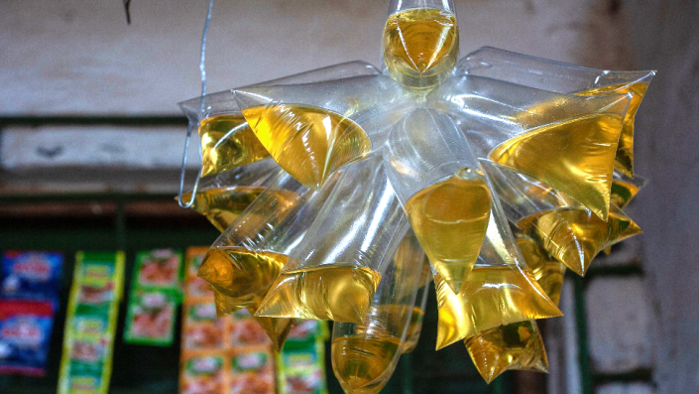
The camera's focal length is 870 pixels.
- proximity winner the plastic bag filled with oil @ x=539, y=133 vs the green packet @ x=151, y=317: The plastic bag filled with oil.
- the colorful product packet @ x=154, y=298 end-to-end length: 17 cm.
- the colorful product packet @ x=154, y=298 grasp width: 9 cm.
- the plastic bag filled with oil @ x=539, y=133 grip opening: 7 cm.
